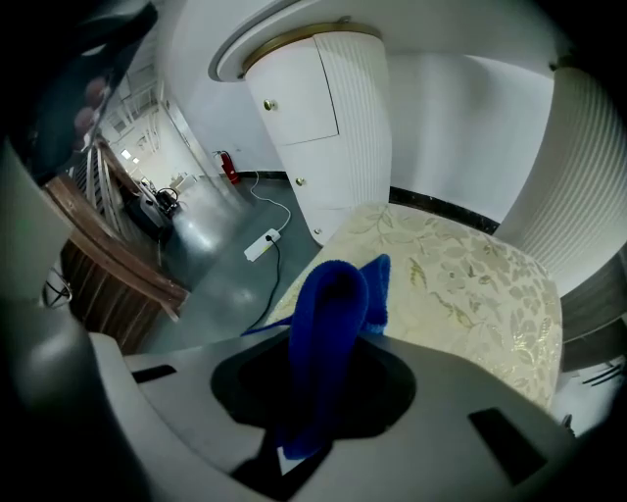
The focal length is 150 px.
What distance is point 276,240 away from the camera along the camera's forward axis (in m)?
0.85

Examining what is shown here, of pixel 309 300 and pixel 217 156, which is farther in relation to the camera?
pixel 217 156

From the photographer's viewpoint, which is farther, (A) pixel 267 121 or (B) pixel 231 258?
(B) pixel 231 258

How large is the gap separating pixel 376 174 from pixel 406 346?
44.9 centimetres

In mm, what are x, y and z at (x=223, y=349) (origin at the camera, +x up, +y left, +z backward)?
(-50, 47, -61)

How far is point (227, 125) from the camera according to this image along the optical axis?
1137mm

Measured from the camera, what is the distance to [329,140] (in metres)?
0.30

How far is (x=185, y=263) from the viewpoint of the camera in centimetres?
99.8

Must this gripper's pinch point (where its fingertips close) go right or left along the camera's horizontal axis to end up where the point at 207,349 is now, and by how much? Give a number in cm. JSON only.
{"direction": "left", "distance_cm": 4.8}

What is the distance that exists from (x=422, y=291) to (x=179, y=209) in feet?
10.57

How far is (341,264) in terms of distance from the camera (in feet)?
0.31

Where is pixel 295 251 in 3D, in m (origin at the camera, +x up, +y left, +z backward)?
(0.001, 0.102, -0.770)

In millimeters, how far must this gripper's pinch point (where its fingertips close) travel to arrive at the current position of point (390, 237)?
121

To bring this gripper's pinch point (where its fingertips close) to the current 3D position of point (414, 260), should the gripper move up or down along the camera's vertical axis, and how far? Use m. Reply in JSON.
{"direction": "up", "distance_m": 0.045}

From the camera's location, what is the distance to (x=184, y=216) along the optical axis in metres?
1.69

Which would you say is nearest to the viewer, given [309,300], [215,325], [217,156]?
[309,300]

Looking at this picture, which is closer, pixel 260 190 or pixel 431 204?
pixel 431 204

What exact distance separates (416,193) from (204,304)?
4.344ft

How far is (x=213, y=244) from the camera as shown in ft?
3.36

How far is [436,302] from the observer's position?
0.10 m

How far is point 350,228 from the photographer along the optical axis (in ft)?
0.57

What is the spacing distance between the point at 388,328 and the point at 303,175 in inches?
16.76

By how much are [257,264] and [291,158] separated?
586 millimetres

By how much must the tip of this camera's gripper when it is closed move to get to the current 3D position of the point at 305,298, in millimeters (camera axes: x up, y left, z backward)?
(26, -1, 23)

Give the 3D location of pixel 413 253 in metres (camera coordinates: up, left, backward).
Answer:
(-0.002, -0.099, -0.131)

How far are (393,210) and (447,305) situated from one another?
12.7 cm

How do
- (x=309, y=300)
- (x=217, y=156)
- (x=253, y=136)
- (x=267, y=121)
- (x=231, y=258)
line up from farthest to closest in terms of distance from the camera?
(x=217, y=156) → (x=253, y=136) → (x=231, y=258) → (x=267, y=121) → (x=309, y=300)
